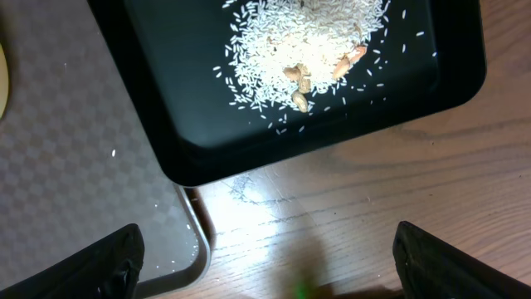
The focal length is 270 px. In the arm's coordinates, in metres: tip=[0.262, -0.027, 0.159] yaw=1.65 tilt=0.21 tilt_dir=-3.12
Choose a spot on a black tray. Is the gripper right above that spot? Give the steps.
Black tray: pixel (212, 140)
Spot straight below the gripper: (261, 148)
Gap right in the image ≈ -0.047 m
Gap up in the image ≈ 0.006 m
Image right, in the arm's axes = (cos(yaw), sin(yaw)) = (cos(1.65), sin(1.65)) = (-0.079, 0.997)
Image up, in the arm's axes = (-sin(yaw), cos(yaw)) = (-0.997, -0.079)
Move = gap right * image right + gap up * image up = -0.047 * (-0.079, 0.997) + 0.006 * (-0.997, -0.079) = (-0.002, -0.047) m
Target = tip + move = (0.262, -0.027) + (-0.002, -0.047) = (0.260, -0.074) m
Length of the move = sqrt((-0.002)^2 + (-0.047)^2) = 0.047 m
Lined up (within 0.02 m)? 0.047 >= 0.02, so no
